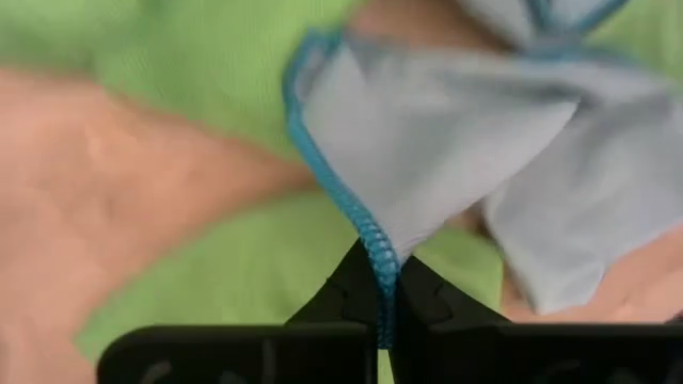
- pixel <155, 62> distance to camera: 16.7 centimeters.
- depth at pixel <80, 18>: 15.7 centimeters.
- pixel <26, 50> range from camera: 16.1 centimeters.
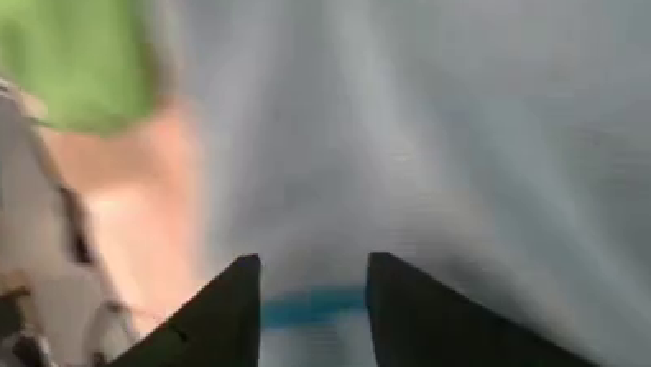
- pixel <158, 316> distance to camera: 27.2 centimeters.
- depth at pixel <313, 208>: 14.3 centimeters.
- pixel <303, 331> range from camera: 13.5 centimeters.
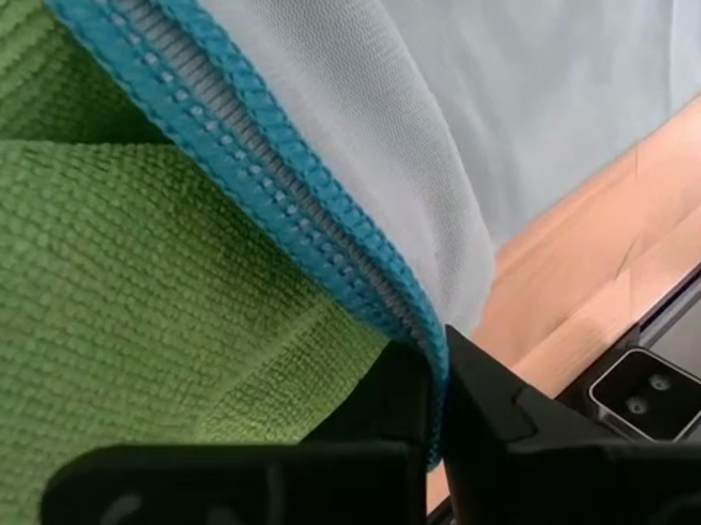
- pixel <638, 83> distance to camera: 18.1 centimeters.
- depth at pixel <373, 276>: 8.8 centimeters.
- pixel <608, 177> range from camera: 19.2 centimeters.
